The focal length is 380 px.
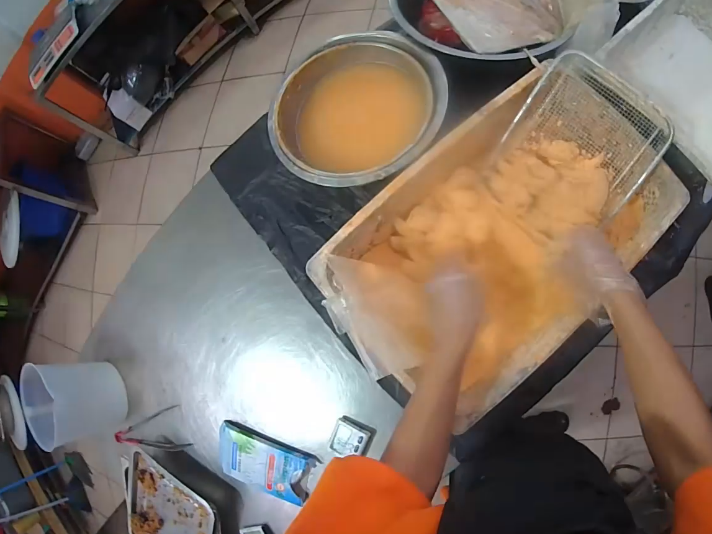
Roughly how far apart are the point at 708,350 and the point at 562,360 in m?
1.268

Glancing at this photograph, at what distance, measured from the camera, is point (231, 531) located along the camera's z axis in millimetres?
697

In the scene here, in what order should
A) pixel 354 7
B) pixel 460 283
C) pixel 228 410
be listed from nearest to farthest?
pixel 460 283
pixel 228 410
pixel 354 7

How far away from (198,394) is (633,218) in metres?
0.932

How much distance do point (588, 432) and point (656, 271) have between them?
0.985 metres

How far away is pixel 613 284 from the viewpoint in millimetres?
359

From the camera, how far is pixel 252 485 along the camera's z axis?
678 millimetres

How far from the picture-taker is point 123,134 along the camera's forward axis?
1749 mm

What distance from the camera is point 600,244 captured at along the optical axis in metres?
0.400

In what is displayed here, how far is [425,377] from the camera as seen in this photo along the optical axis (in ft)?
1.535

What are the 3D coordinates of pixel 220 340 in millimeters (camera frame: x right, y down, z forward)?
(-292, 149, 763)

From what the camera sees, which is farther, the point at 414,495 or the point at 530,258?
the point at 530,258

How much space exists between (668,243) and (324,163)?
26.41 inches

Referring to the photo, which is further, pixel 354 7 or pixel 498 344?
pixel 354 7

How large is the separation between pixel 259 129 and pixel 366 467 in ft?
2.332

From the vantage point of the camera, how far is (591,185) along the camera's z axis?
19.98 inches

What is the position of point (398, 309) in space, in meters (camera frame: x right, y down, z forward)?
(0.062, 0.062, 0.554)

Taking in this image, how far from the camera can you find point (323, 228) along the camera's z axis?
713mm

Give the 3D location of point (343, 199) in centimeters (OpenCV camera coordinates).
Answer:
(-2.6, -12.7, 72.3)

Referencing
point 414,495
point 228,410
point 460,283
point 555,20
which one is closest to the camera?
point 414,495

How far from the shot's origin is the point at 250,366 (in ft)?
2.429

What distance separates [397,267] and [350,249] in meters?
0.089
